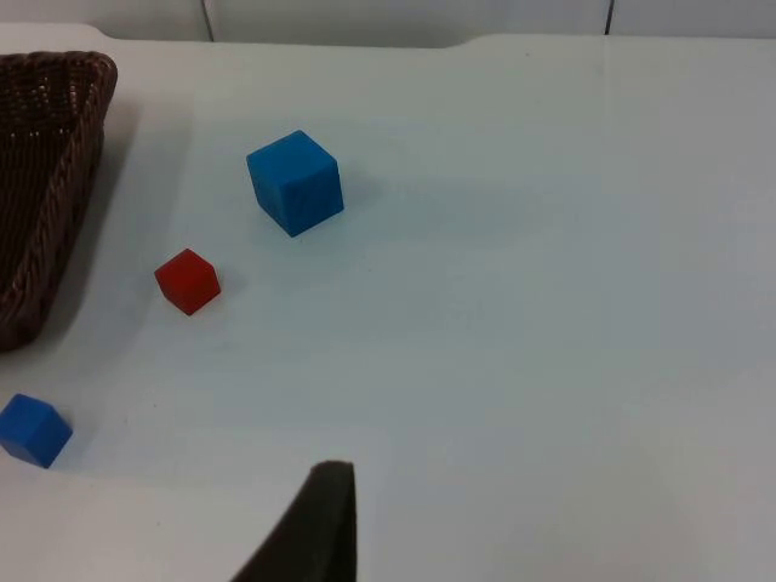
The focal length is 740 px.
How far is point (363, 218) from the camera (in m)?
0.57
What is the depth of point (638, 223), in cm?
54.6
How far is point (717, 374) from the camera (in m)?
0.46
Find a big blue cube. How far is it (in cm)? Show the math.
Location: (296, 181)
Endpoints: (277, 141), (318, 223)
Apparent span = sqrt((318 - 277)^2 + (223 - 141)^2) = 92 px
Real span ≈ 6.7 cm
Distance from the camera = focal length * real span / apparent span = 740 * 6.7 / 92 = 53.9 cm
